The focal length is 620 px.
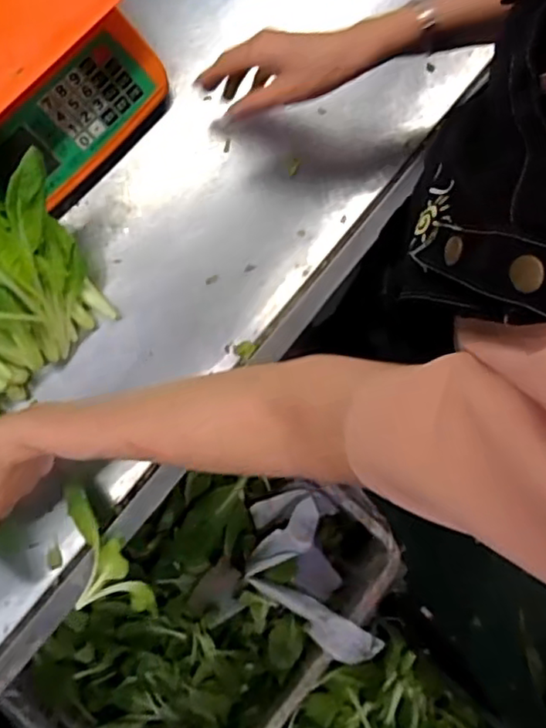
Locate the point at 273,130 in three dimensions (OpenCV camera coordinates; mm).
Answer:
(0, -235, 578)

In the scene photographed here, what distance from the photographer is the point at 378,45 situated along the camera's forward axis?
0.44m

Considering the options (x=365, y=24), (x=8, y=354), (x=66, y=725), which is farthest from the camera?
(x=66, y=725)

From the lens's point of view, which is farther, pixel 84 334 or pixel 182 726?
pixel 182 726

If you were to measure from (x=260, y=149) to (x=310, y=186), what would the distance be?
0.06m

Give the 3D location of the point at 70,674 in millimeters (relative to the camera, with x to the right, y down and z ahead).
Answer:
(-342, 493, 1151)

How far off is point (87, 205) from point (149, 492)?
0.875 feet

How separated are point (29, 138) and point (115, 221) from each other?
11.0 centimetres

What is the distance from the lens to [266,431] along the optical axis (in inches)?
16.02

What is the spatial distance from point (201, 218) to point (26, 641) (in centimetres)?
38.9

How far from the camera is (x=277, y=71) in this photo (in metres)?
0.45

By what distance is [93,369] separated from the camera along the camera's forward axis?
579 millimetres

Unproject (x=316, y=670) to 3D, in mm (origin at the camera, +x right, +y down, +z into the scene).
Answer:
(63, 461, 1118)

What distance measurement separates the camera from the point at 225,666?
3.800 ft

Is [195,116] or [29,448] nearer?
[29,448]

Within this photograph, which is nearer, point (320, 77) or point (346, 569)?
point (320, 77)

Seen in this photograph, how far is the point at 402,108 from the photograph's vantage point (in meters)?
0.57

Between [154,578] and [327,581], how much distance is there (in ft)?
0.99

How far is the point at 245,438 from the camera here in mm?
415

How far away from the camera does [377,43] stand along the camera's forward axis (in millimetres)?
436

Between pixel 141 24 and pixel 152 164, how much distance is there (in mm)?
150

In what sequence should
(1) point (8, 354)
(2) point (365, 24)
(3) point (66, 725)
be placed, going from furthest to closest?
1. (3) point (66, 725)
2. (1) point (8, 354)
3. (2) point (365, 24)

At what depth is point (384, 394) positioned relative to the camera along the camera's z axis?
1.064 feet
